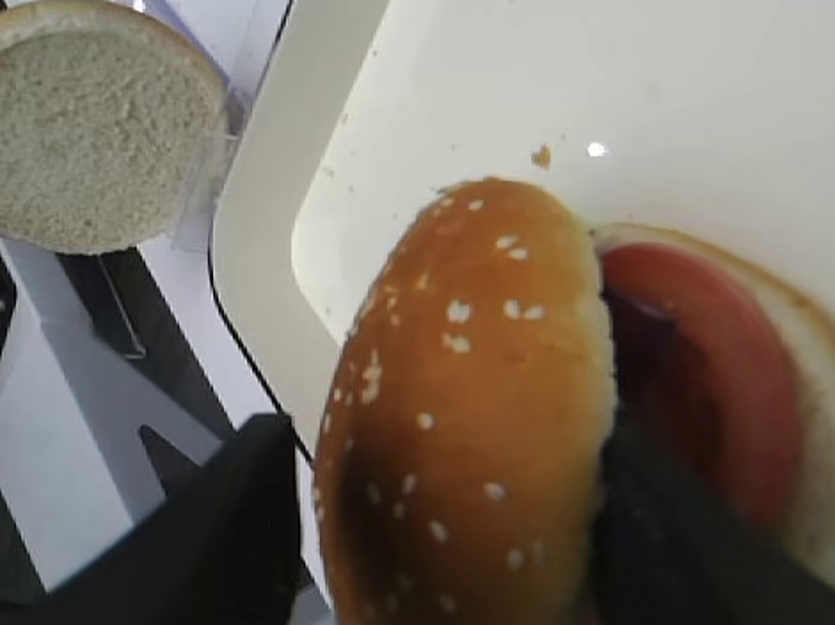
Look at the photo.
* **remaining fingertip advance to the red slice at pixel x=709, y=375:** 1.1 in.
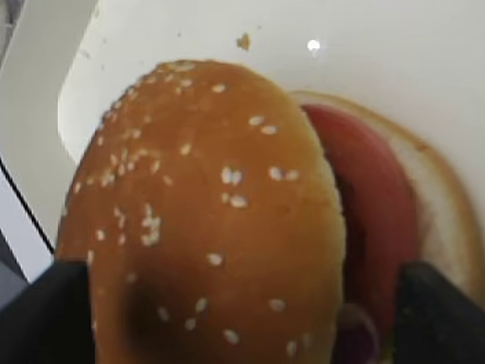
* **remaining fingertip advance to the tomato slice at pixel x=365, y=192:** 1.4 in.
